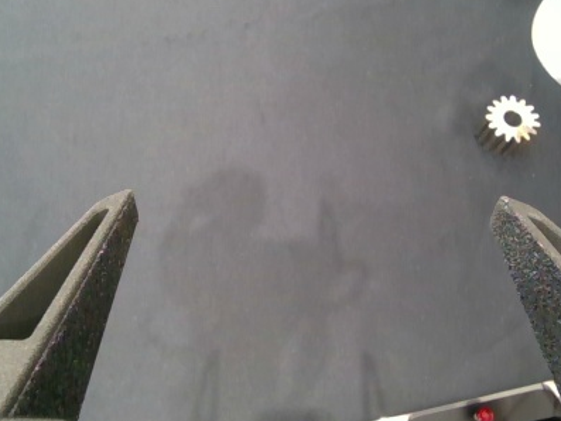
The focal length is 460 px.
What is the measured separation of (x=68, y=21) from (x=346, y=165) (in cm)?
29.2

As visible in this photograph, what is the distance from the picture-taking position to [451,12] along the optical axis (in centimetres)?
43.5

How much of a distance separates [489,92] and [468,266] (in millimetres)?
161

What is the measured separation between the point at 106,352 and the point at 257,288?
4.60 inches

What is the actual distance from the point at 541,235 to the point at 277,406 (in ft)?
0.822

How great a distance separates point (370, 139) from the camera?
38.6 cm

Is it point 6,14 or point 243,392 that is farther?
point 6,14

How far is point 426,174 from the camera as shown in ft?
1.230

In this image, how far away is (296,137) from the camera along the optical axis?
386 mm

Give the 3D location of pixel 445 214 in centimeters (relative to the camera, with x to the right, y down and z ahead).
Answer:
(13.1, 0.3, 36.3)

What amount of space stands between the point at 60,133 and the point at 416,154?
298 mm

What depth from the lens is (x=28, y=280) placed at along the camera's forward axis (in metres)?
0.087

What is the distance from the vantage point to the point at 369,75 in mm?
409

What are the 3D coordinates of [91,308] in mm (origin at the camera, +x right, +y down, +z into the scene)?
(-38, 20, 92)

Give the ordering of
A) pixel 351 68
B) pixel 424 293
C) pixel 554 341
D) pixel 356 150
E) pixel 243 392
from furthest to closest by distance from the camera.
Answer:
pixel 351 68
pixel 356 150
pixel 424 293
pixel 243 392
pixel 554 341

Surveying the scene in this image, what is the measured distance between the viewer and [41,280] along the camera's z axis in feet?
0.290

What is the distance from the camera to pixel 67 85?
402mm

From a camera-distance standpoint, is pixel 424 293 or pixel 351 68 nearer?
pixel 424 293

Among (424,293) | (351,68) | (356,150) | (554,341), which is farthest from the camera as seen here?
(351,68)

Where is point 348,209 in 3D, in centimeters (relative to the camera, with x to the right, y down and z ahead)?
(5.4, 0.0, 36.4)

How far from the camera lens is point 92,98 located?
15.66 inches

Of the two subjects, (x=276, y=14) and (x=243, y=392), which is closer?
(x=243, y=392)
